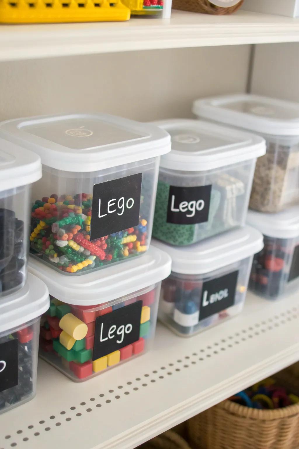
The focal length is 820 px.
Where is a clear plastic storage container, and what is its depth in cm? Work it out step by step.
Position in the image: (100, 314)
Endpoints: (42, 356), (170, 263)
Size in the image = √((170 - 42)² + (356 - 263)²) = 158 px
True size ≈ 17.6 cm
Distance from the camera = focal length · true size / size in the image = 820 · 17.6 / 158 = 91.3 cm
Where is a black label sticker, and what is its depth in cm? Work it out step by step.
Position in the image: (115, 206)
Endpoints: (92, 239), (139, 173)
Size in the image = √((139 - 92)² + (239 - 173)²) = 81 px
True size ≈ 8.7 cm
Distance from the camera = focal length · true size / size in the image = 820 · 8.7 / 81 = 88.1 cm
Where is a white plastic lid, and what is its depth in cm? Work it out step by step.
Position in the image: (105, 279)
Endpoints: (48, 287), (170, 268)
Size in the image = √((170 - 48)² + (287 - 268)²) = 123 px
True size ≈ 13.6 cm
Distance from the camera = focal length · true size / size in the image = 820 · 13.6 / 123 = 90.7 cm
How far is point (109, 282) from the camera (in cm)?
89.1
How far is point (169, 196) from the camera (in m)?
0.963
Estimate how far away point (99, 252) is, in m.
0.890
